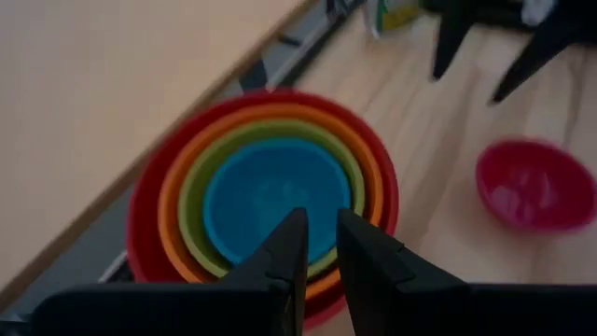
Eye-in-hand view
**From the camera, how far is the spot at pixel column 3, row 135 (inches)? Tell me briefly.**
Looks like 19.0 inches.

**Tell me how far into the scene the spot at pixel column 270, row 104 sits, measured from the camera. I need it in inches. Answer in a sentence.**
That's 14.7 inches.

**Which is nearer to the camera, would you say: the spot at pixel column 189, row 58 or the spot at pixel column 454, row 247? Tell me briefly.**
The spot at pixel column 454, row 247.

